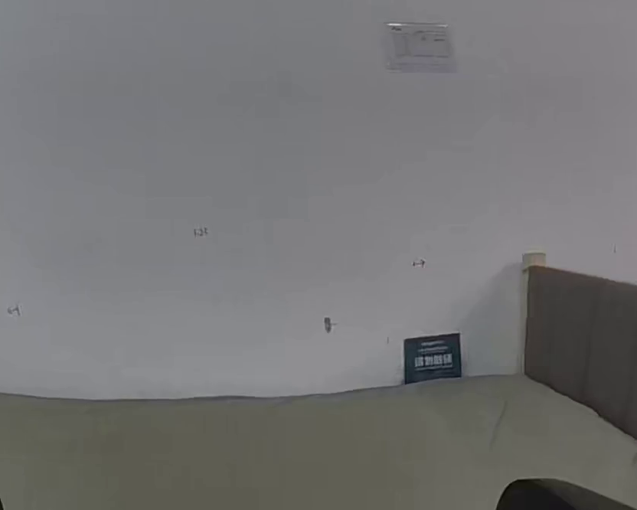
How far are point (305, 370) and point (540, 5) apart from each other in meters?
1.442

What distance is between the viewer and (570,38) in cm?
125.6

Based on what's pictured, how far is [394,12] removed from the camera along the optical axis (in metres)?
1.199

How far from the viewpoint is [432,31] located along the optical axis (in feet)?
3.979

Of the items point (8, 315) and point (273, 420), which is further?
point (8, 315)

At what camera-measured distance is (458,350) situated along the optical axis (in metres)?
1.270

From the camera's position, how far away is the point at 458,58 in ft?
4.020

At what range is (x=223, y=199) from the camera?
1.186 m

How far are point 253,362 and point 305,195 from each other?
0.499 meters

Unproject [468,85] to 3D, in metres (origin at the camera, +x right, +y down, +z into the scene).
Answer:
(0.471, -0.514, 1.232)

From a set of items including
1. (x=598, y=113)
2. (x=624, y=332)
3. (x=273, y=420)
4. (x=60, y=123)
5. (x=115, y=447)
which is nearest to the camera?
(x=624, y=332)

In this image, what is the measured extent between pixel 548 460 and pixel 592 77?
4.140 ft

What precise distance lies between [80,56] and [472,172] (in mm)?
1242

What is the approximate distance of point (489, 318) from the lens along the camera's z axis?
4.194 ft

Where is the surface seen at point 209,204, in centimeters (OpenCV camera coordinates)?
(-30.2, -14.4, 118.3)

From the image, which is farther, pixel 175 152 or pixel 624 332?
pixel 175 152

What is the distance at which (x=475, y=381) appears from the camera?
1.166 meters

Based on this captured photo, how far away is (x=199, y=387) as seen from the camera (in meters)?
1.204

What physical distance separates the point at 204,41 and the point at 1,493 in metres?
1.249

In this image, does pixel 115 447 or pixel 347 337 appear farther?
pixel 347 337

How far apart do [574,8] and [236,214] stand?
1.402 m

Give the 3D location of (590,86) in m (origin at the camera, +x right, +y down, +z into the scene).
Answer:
(0.961, -0.577, 1.271)

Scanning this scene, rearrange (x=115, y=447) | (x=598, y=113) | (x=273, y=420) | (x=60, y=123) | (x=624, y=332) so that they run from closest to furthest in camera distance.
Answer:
(x=624, y=332)
(x=115, y=447)
(x=273, y=420)
(x=60, y=123)
(x=598, y=113)
